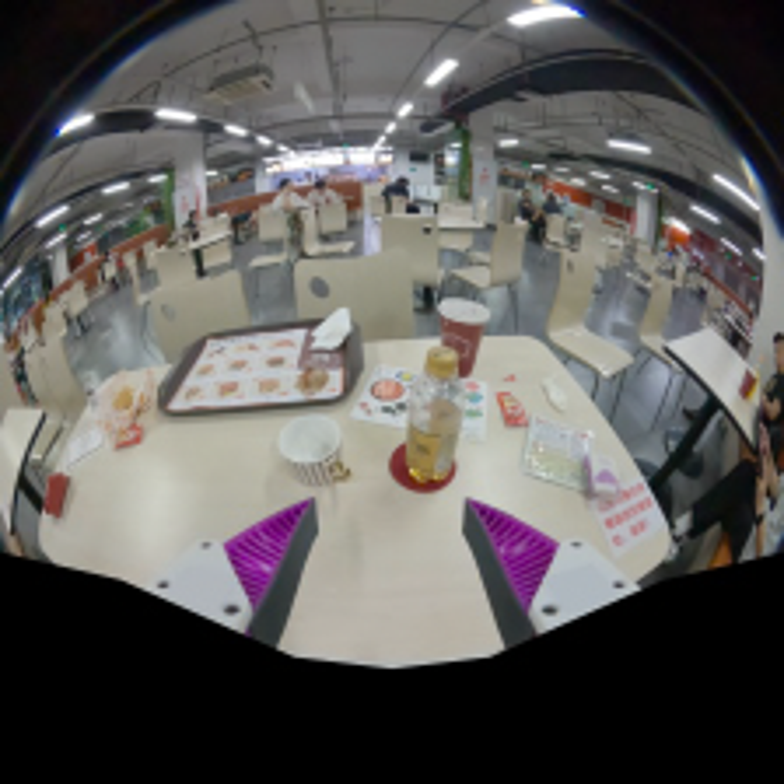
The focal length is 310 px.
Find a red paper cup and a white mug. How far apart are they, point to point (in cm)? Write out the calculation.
Red paper cup: pixel (463, 323), depth: about 46.6 cm
White mug: pixel (313, 446), depth: about 35.7 cm
Gap across the image: about 27.0 cm
Depth gap = 46.6 - 35.7 = 10.9 cm
Total distance = sqrt(gap across the image^2 + depth gap^2) = sqrt(27.0^2 + 10.9^2) = 29.1 cm
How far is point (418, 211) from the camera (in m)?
4.310
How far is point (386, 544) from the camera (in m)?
0.311
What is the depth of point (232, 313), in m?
0.794
